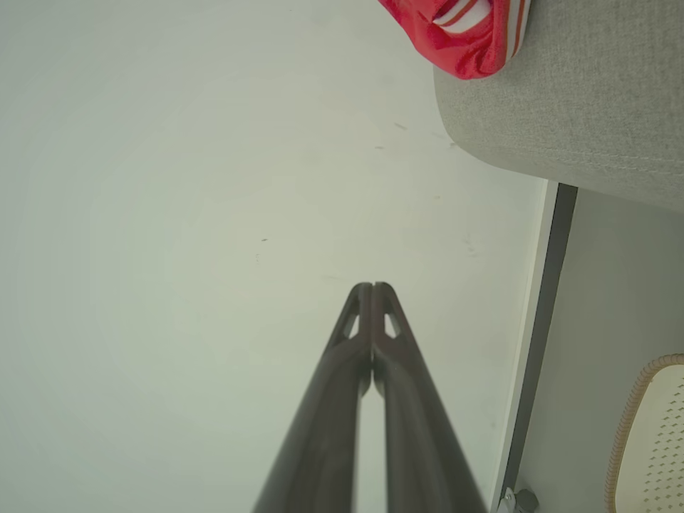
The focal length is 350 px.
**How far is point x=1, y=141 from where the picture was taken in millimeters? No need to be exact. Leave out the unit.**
538

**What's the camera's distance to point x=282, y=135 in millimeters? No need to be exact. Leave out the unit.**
553

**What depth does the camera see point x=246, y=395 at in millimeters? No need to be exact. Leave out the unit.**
778

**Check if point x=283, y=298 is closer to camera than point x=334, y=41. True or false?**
false

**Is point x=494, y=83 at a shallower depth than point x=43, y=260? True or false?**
true

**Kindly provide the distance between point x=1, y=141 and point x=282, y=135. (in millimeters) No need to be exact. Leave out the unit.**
405

